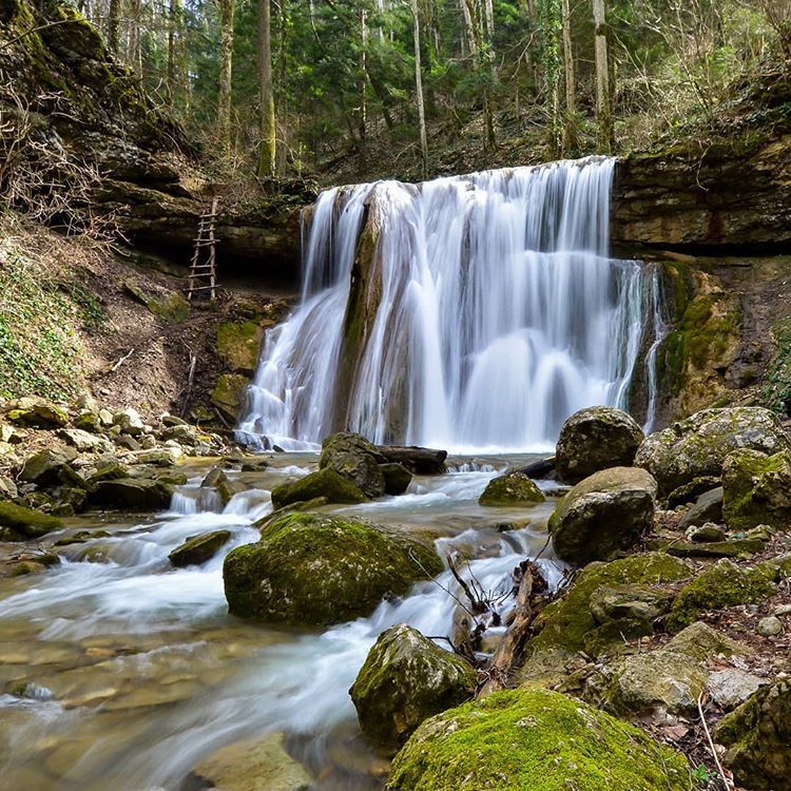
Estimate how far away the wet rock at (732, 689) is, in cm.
211.9
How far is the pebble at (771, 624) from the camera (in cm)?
255.5
